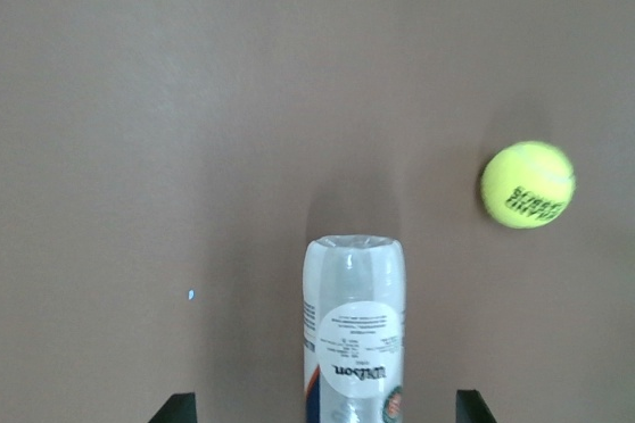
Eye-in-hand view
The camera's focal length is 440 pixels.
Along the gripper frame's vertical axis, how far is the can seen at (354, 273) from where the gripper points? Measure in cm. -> Go 2.1 centimeters up.
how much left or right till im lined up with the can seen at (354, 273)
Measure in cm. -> Should be 1.1 centimeters right.
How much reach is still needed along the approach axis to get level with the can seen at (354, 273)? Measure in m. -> 0.133 meters ahead.
